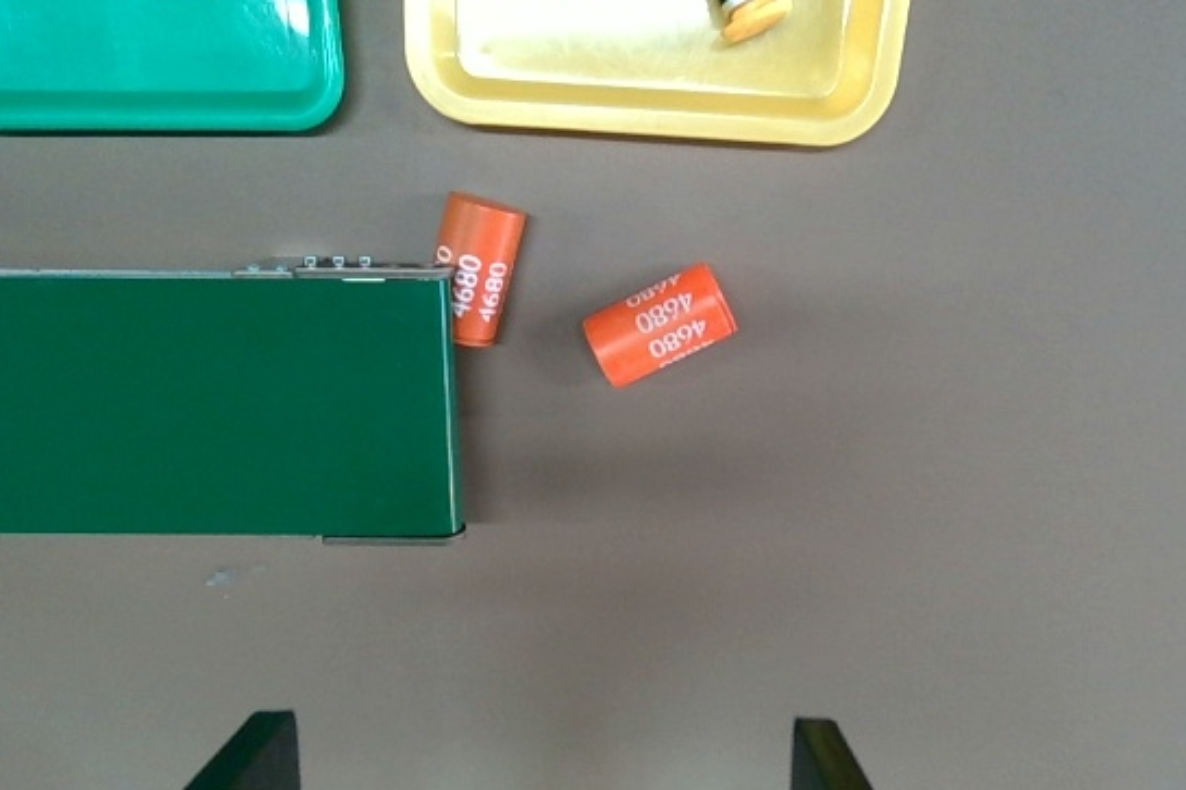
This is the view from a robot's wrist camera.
in camera coordinates (x right, y down, z forward), what is the position of the orange cylinder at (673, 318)? use inches.
(1.5, -2.6, 19.0)

